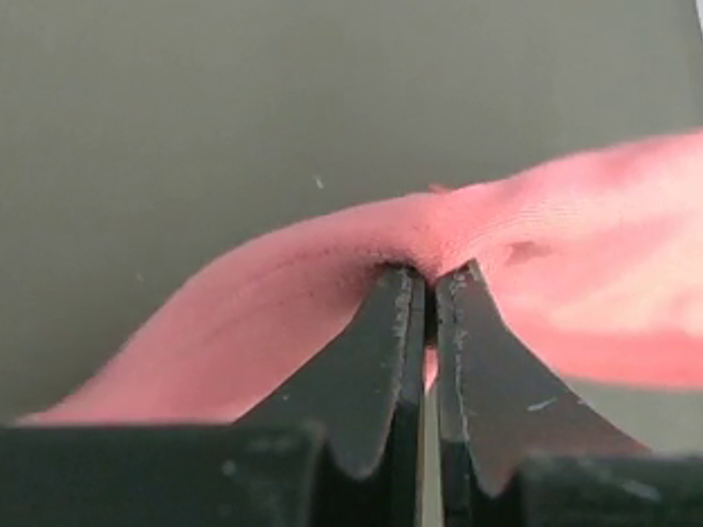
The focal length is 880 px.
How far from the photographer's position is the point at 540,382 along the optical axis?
9.1 centimetres

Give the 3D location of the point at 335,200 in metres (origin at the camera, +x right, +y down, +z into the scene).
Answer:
(-0.011, -0.049, 0.677)

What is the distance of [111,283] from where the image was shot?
0.583 m

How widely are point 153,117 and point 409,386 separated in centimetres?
55.8

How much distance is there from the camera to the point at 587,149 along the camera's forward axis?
82.5 cm

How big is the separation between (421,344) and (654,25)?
0.919 m

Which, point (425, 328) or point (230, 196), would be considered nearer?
point (425, 328)

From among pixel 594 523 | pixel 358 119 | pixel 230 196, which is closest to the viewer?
pixel 594 523

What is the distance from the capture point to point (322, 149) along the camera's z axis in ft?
2.231

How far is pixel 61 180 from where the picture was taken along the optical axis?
0.579 meters

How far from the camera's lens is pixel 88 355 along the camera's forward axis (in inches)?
22.37

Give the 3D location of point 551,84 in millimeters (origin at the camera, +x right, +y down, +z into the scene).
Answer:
(192, -173, 820)

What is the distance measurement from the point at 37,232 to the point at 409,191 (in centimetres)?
28.7

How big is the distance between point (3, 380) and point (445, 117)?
0.401 metres

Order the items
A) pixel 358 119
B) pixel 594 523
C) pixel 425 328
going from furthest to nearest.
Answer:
pixel 358 119, pixel 425 328, pixel 594 523

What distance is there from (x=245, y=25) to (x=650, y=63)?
1.529 feet

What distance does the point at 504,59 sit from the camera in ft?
2.614

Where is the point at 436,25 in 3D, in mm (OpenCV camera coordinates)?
(76, -213, 764)

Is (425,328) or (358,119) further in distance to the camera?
(358,119)

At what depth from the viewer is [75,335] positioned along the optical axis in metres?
0.566

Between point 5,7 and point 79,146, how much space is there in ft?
0.343

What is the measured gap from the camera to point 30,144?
1.882 ft
